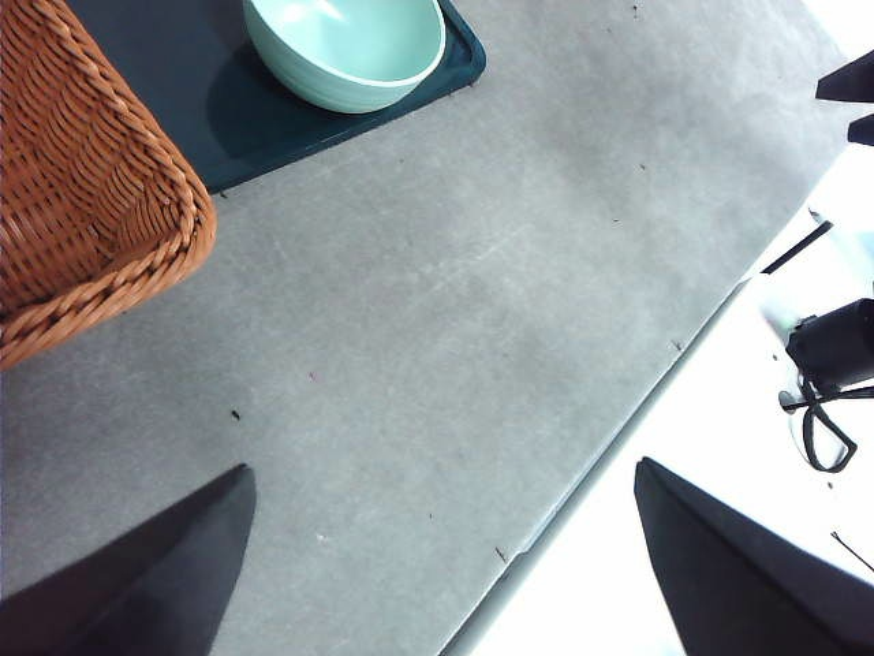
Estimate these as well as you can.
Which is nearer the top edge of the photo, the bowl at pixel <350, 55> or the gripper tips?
the bowl at pixel <350, 55>
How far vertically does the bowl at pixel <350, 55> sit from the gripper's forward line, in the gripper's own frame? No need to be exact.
up by 96 mm
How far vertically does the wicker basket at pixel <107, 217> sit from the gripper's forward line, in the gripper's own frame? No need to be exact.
up by 18 mm
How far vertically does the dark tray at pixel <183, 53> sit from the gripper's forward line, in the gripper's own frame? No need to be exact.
up by 94 mm
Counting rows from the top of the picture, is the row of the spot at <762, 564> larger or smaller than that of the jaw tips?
larger
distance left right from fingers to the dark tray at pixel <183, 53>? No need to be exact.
left by 152 mm
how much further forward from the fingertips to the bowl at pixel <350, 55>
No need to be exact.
340 mm
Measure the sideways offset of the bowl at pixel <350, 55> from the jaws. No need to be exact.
left by 65 mm
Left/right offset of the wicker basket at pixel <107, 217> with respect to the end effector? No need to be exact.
left by 158 mm
